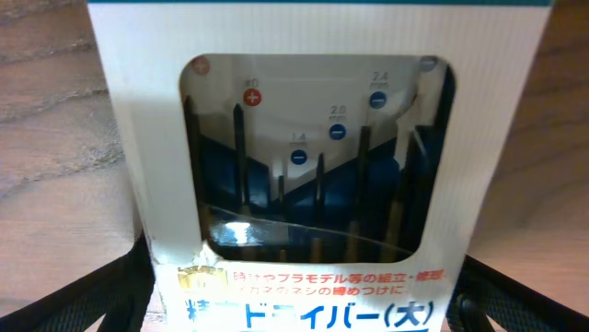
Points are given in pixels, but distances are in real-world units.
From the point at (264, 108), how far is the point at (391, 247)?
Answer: 4.5 cm
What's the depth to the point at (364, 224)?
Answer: 7.6 cm
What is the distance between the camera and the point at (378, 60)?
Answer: 6.6 cm
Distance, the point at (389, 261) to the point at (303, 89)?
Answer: 4.4 cm
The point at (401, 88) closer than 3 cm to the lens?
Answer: no
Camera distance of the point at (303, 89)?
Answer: 6.9 cm
